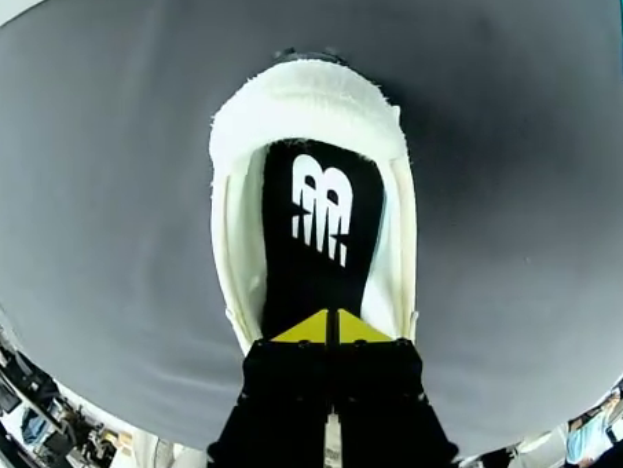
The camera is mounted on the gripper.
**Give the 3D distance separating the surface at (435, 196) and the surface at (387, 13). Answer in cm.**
12.0 cm

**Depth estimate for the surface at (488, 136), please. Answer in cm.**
15.4 cm

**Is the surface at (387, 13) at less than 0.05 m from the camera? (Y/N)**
N

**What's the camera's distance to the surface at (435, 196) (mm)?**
174 mm

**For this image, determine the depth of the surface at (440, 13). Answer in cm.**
12.3 cm

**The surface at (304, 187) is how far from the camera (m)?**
0.136 m

